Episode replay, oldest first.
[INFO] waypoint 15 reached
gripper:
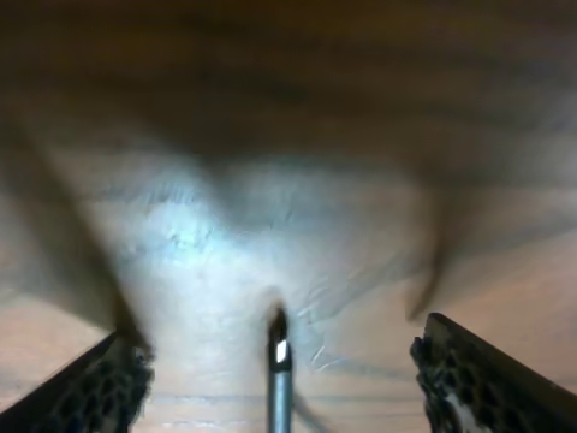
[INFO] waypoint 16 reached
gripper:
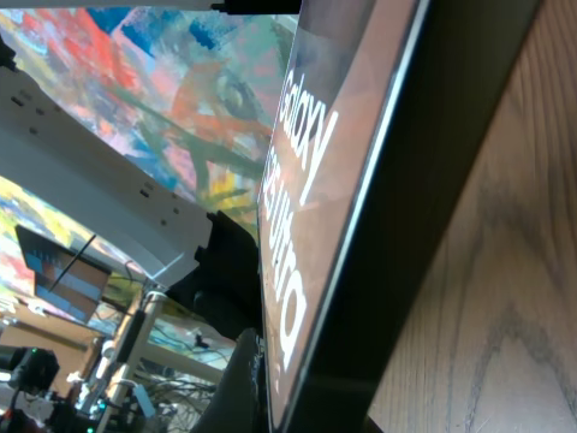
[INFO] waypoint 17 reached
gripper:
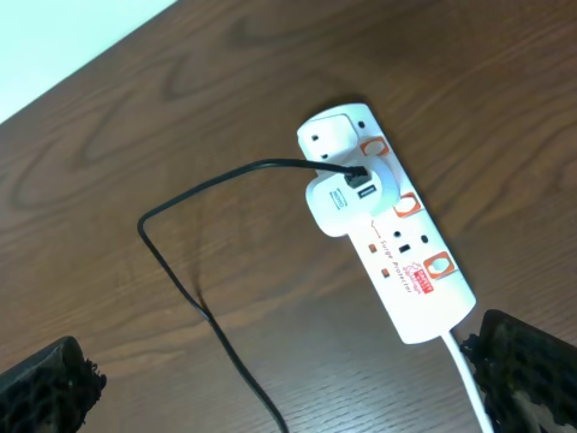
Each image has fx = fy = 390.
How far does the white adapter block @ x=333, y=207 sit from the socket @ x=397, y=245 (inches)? 2.5 inches
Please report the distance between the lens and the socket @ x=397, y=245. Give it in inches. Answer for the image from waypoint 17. 12.6 inches
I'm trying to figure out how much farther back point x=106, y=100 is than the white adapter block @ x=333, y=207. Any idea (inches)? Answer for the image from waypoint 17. 5.2 inches
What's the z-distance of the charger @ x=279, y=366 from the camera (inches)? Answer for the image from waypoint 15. 4.3 inches
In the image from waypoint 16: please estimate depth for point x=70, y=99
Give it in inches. 41.4 inches
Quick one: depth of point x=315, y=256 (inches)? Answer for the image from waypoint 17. 14.4 inches
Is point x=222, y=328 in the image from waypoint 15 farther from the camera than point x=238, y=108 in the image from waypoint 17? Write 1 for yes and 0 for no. 0
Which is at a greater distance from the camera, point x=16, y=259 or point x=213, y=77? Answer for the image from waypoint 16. point x=16, y=259
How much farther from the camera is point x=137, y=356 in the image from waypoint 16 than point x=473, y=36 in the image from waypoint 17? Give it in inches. 43.6 inches
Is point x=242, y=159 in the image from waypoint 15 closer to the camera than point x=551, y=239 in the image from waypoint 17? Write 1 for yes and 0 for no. 1
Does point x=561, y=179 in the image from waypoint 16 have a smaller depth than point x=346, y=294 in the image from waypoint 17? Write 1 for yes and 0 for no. 1
